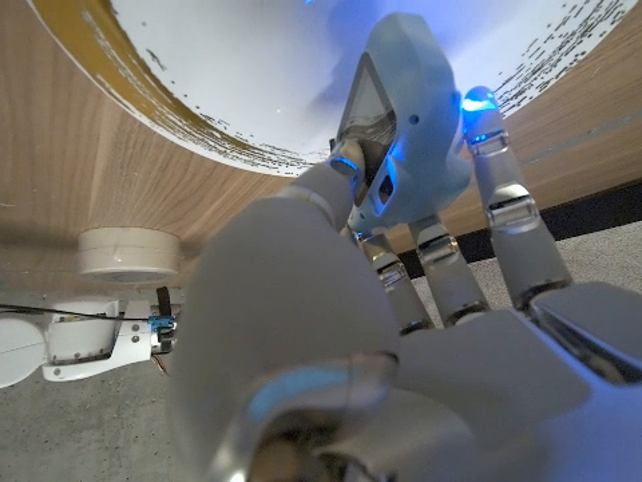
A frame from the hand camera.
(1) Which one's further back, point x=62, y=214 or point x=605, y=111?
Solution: point x=62, y=214
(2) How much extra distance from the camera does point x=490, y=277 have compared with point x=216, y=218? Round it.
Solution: about 14 centimeters
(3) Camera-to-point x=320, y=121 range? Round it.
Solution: about 22 centimeters
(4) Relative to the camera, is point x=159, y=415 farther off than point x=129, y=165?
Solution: yes
